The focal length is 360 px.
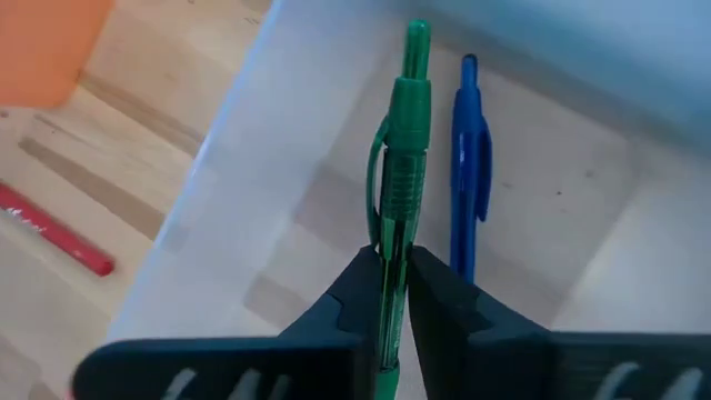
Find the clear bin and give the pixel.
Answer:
(278,167)

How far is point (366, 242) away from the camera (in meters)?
0.147

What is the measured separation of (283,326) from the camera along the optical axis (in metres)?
0.155

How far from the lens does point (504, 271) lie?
135 millimetres

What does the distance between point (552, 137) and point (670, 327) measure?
7.7cm

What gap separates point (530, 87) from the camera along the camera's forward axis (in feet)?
0.441

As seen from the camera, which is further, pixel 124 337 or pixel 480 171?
pixel 124 337

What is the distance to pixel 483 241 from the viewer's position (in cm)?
13.7

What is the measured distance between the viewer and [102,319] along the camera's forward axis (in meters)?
0.174

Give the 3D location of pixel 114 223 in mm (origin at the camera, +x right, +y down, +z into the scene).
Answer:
(-120, 11, 172)

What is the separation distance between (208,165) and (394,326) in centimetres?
11.1

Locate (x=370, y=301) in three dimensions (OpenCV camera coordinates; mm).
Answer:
(1, 20, 71)

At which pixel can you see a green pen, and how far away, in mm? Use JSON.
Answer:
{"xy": [402, 167], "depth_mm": 96}

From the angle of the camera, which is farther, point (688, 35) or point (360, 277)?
point (688, 35)

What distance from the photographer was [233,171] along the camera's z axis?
160 millimetres

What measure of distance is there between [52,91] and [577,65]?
230 mm

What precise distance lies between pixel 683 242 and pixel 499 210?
0.060 m

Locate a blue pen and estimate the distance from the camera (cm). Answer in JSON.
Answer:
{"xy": [469, 156], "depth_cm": 13.0}

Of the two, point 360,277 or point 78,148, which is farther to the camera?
point 78,148

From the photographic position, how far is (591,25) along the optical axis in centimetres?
12.9
